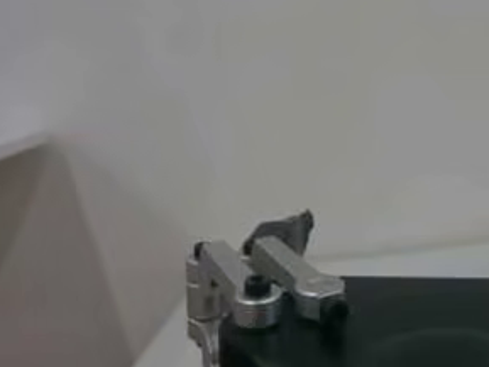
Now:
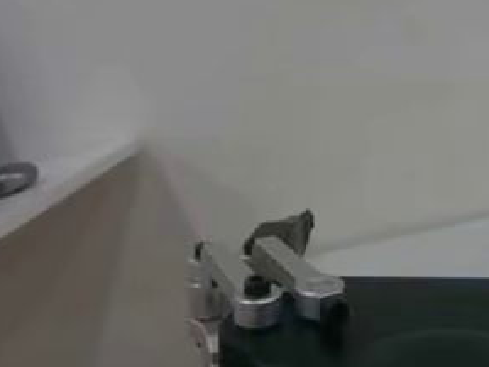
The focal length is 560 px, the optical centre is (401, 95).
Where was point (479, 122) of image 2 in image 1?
[398, 156]
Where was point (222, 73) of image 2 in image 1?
[147, 74]
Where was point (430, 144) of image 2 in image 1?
[347, 172]
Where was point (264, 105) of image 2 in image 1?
[186, 112]
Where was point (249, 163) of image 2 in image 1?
[161, 169]
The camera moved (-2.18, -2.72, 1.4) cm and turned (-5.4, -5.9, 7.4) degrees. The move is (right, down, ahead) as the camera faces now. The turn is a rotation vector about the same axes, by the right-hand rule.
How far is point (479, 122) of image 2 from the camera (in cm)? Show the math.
In image 1: (398, 156)
Lens distortion: small
With the camera's turn undone = (398, 156) rotated by (5.4, 5.9, -7.4) degrees = (460, 99)
Shift in y = 99 - 122 = -23 px
Pixels from centre = 99 - 95 = 4 px
Depth = (focal length × move down - pixels from centre × move ahead) / shift = (560 × (-2.72) - 4 × 1.4) / (-23) = (-1523.2 - 5.6) / (-23) = -1528.8 / (-23) = 66.5 cm
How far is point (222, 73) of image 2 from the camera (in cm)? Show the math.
In image 1: (147, 74)
Lens distortion: small
With the camera's turn undone = (147, 74) rotated by (5.4, 5.9, -7.4) degrees = (209, 51)
Shift in y = 51 - 73 = -22 px
Pixels from centre = 51 - 95 = -44 px
Depth = (focal length × move down - pixels from centre × move ahead) / shift = (560 × (-2.72) - (-44) × 1.4) / (-22) = (-1523.2 - (-61.6)) / (-22) = -1461.6 / (-22) = 66.4 cm
